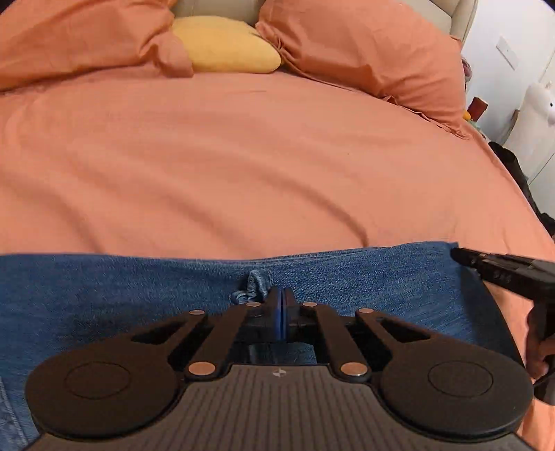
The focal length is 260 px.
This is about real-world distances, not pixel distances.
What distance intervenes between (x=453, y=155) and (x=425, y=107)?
0.607ft

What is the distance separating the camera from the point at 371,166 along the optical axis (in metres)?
0.288

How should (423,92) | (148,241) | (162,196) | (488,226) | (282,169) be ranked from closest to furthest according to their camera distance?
(148,241)
(162,196)
(282,169)
(488,226)
(423,92)

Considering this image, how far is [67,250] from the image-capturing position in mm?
134

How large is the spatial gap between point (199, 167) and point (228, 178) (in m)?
0.028

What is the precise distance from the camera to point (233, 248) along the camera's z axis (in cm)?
17.2

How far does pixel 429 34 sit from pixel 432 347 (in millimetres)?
745

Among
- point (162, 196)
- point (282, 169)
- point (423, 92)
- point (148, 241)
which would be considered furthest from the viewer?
point (423, 92)

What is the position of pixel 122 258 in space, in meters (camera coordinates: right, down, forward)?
(-0.082, 0.014, 0.118)

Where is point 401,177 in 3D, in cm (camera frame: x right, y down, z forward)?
(15.6, -6.9, 29.5)

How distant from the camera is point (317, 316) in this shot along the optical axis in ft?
0.308

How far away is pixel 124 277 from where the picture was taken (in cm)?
11.6

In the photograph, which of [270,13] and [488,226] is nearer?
[488,226]

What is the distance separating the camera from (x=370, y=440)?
0.118ft

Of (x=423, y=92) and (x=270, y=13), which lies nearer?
(x=270, y=13)

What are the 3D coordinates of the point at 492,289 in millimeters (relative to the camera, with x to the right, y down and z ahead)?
(229, 61, 200)

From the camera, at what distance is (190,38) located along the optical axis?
0.333 meters

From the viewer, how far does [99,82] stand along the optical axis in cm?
27.6

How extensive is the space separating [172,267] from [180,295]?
15 mm

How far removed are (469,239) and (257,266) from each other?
0.288 m

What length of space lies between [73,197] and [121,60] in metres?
0.281

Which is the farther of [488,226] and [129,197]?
[488,226]

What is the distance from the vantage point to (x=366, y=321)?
8.6 cm
